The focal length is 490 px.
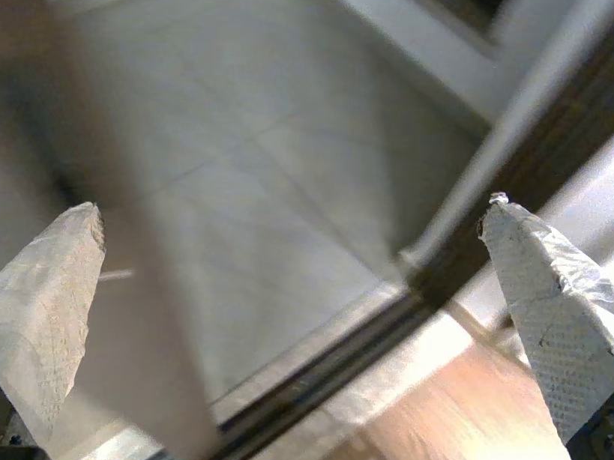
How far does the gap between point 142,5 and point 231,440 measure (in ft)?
5.062

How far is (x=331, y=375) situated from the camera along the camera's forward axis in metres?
1.221

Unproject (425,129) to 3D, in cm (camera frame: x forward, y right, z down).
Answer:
(170.1, 39.1, -33.6)

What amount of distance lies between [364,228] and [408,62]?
2.181ft

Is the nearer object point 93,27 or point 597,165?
point 597,165

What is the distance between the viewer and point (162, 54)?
1.690m

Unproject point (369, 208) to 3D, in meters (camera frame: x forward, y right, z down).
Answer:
(1.533, 0.186, -0.065)

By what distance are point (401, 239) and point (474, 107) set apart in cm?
51.2

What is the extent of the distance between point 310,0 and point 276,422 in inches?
61.36

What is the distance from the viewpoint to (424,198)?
1.576 metres

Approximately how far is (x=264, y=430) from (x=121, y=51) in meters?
1.339

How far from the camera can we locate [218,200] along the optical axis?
1465 millimetres

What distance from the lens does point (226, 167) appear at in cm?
152.2

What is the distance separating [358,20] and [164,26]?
0.716 metres

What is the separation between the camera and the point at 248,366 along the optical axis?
1.248 metres

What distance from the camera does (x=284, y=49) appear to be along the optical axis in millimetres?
1789

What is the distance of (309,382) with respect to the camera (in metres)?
1.212

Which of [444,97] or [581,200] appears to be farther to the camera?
[444,97]

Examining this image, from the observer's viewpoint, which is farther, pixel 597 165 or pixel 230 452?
pixel 230 452

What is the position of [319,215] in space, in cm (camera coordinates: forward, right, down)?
(149.4, 3.4, -4.4)

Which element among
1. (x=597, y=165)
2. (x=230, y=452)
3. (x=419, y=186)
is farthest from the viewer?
(x=419, y=186)

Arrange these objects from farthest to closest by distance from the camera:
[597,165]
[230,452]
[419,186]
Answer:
[419,186]
[230,452]
[597,165]

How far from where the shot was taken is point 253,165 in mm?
1540
